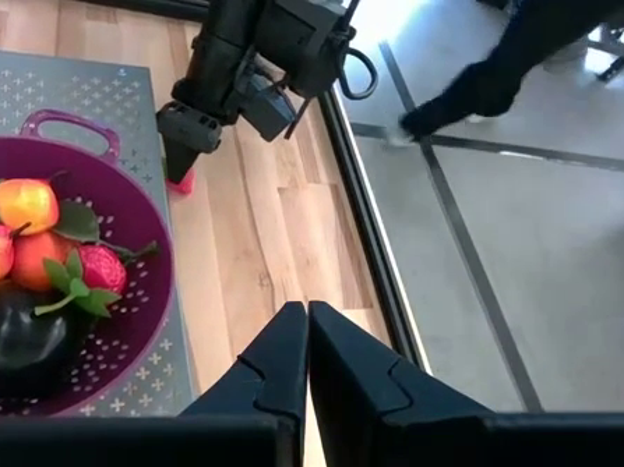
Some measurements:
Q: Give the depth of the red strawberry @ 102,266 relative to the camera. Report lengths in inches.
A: 8.5 inches.
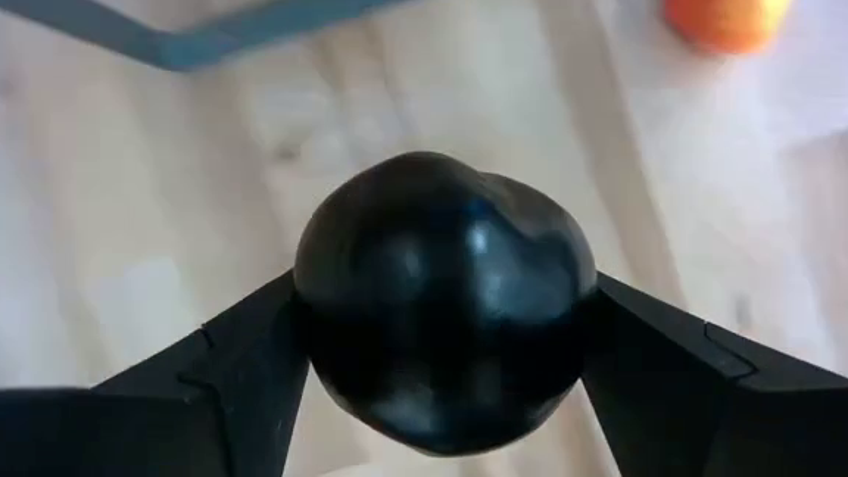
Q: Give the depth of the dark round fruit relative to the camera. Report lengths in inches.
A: 3.0 inches.
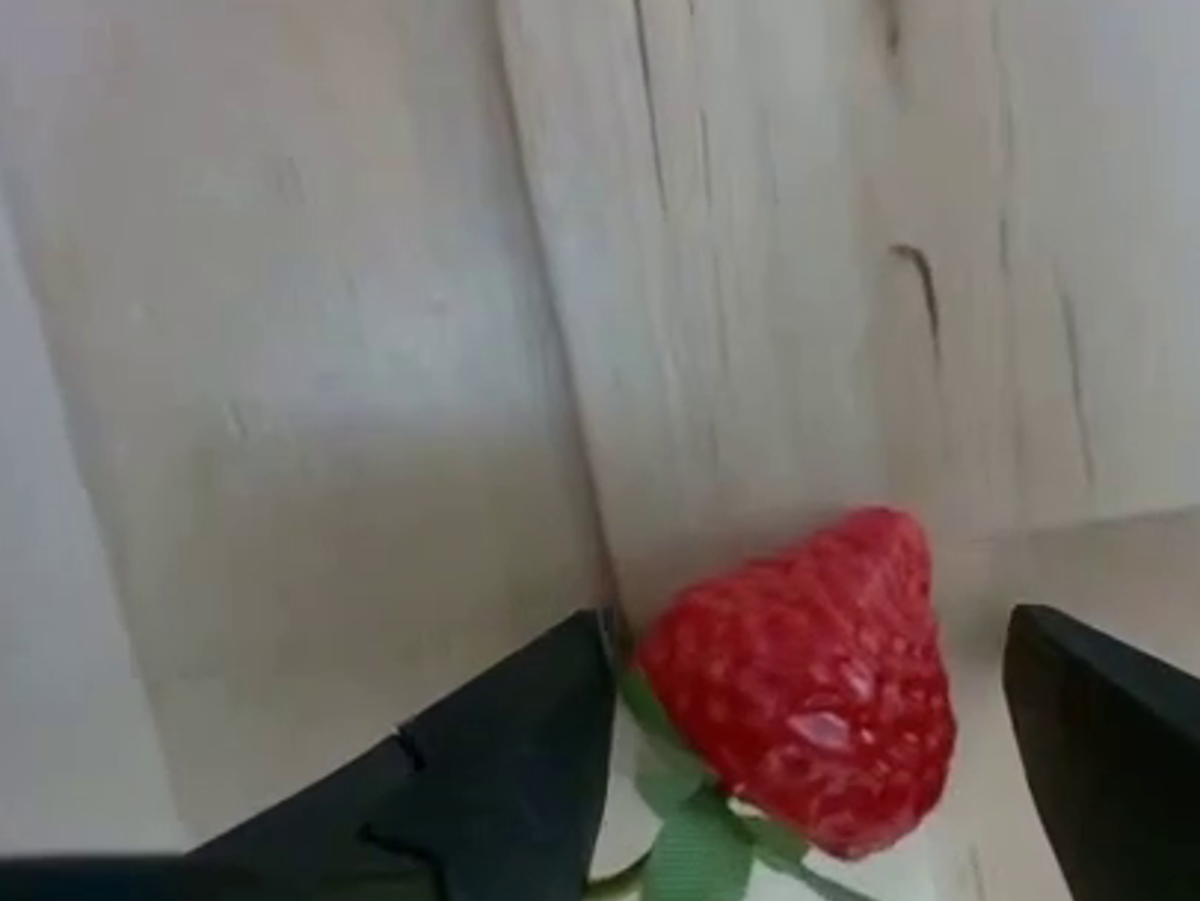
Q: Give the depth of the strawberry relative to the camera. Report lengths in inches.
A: 3.7 inches.
